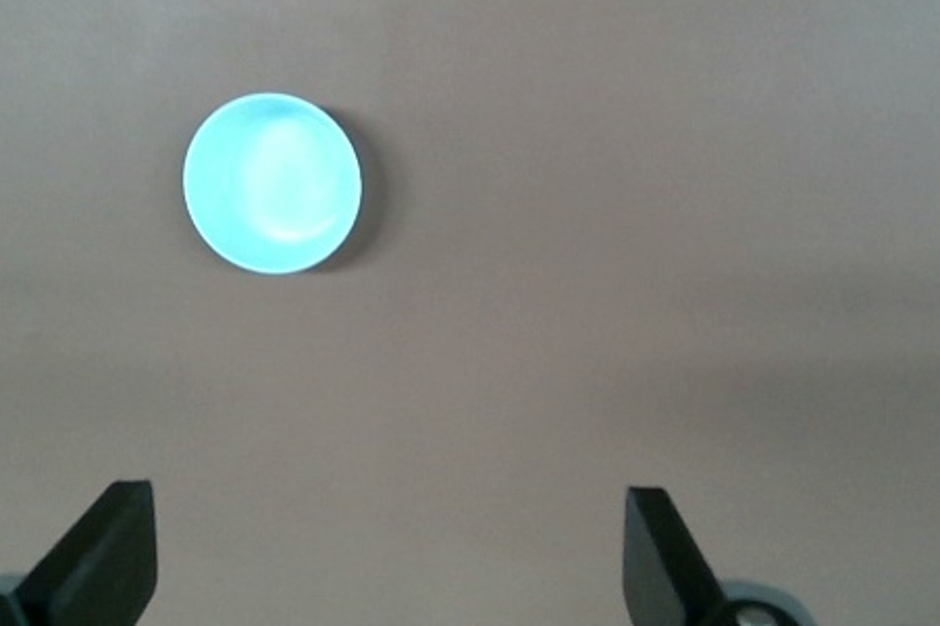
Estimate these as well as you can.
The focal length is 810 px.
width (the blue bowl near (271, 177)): 12 cm
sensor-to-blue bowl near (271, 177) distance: 57 cm
